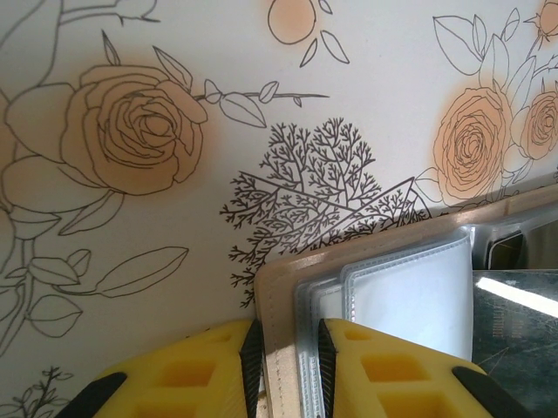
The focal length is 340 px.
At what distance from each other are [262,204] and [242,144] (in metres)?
0.016

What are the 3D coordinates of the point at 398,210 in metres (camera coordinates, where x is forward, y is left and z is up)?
(0.107, -0.037, 0.000)

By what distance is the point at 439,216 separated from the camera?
11.6 centimetres

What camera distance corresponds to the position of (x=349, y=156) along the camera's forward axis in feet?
0.306

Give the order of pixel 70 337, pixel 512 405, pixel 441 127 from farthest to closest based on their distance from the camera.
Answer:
pixel 441 127 > pixel 70 337 > pixel 512 405

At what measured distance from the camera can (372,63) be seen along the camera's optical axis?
0.294ft

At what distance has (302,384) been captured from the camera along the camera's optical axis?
10.3cm

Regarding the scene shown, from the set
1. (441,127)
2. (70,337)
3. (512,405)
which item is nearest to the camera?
(512,405)

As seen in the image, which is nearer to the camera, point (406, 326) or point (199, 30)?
point (199, 30)

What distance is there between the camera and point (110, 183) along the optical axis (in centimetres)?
6.9

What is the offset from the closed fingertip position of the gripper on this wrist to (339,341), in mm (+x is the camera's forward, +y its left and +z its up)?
(-18, -11, 5)

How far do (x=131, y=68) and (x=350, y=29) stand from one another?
0.053 metres

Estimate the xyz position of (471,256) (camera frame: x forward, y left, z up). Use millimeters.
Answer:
(115, -65, -16)

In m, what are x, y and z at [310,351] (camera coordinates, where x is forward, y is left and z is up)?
(0.099, -0.008, -0.042)

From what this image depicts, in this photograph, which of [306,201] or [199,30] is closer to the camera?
[199,30]

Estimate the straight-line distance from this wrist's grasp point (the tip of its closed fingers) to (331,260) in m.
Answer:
0.024

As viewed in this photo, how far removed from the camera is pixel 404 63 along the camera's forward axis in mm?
94

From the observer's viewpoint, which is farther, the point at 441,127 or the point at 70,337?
the point at 441,127

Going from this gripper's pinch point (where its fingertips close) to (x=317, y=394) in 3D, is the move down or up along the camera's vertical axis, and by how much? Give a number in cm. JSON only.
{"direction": "down", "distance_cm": 2.4}

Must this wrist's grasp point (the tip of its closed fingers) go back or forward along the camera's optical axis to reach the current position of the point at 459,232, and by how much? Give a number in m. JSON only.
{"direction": "forward", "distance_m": 0.021}

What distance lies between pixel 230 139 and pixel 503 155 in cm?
10.5

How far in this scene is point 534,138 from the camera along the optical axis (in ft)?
0.429

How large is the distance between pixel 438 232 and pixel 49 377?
115 mm

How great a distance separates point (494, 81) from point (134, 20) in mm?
111

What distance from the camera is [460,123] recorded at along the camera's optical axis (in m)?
0.110

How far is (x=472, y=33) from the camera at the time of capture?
4.07 inches

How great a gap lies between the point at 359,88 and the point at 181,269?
65 mm
